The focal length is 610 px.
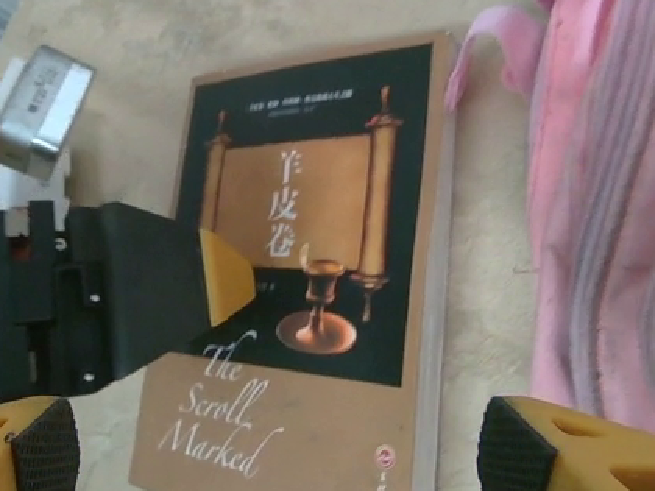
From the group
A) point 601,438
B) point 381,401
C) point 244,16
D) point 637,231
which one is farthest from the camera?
point 244,16

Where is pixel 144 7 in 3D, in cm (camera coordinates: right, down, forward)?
(-12.1, -15.8, 38.5)

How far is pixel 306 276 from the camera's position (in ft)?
0.88

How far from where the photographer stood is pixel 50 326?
17.7cm

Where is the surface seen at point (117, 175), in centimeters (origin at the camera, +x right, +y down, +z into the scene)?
(-12.8, -4.3, 36.2)

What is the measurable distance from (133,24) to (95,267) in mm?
257

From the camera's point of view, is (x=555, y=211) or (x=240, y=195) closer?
(x=555, y=211)

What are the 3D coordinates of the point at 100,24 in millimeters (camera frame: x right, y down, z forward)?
(-158, -155, 405)

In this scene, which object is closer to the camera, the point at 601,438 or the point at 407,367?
the point at 601,438

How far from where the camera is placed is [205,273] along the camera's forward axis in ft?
0.73

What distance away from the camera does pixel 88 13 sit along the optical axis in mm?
415

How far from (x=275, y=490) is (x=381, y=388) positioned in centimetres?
6.8

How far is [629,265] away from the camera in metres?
0.18

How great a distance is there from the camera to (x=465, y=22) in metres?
0.27

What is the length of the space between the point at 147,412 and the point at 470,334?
16.8 cm

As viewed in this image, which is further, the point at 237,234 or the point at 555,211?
the point at 237,234

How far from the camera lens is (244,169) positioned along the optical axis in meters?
0.30

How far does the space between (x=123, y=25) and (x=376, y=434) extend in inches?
12.11

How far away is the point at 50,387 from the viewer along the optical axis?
17.4cm

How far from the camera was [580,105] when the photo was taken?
7.81 inches

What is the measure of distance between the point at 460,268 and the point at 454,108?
0.07 metres

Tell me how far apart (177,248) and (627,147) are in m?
0.15

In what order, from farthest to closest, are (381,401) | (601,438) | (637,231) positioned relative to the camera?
(381,401) > (637,231) > (601,438)
